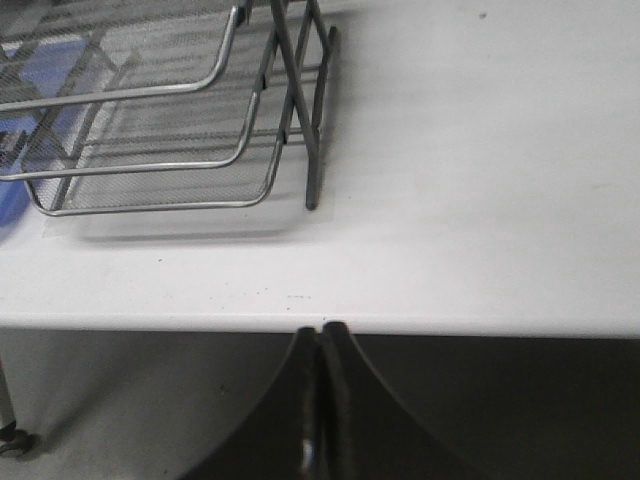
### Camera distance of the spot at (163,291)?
43.8 cm

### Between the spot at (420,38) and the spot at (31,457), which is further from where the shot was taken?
the spot at (31,457)

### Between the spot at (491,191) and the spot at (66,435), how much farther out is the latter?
81.9 cm

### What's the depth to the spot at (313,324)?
38.9 cm

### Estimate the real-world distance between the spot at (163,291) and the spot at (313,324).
14.4 cm

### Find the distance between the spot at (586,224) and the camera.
38.7 cm

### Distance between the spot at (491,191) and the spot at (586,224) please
7.6 cm

